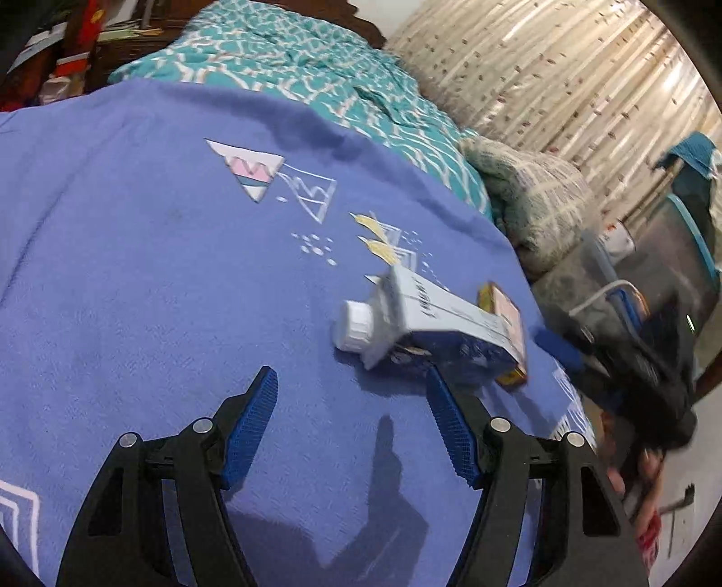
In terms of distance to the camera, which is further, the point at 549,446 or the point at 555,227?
the point at 555,227

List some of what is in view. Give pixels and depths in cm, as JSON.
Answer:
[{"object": "folded grey-white blanket", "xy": [528, 197], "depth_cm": 53.1}, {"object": "blue blanket", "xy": [180, 293], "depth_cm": 12.5}, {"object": "teal patterned quilt", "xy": [316, 77], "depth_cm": 61.2}]

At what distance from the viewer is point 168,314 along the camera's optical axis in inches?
4.55

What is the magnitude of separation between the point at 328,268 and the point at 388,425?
11.3cm

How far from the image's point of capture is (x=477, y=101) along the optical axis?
1131 mm

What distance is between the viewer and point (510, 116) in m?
1.026

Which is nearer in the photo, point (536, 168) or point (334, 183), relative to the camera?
point (334, 183)

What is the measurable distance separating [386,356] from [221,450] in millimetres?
94

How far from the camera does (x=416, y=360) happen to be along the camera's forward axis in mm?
144

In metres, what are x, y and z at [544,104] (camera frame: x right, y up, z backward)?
(0.942, 0.976, -0.850)

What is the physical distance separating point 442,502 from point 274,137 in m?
0.371

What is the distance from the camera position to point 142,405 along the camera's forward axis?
87 mm

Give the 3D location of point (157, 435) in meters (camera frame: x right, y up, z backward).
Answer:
(-0.082, -0.055, -0.084)

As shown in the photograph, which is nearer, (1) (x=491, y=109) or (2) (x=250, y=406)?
(2) (x=250, y=406)

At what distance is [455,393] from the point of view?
0.298ft

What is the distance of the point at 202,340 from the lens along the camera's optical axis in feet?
0.394

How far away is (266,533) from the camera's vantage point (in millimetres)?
83

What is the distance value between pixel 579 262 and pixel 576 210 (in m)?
0.193
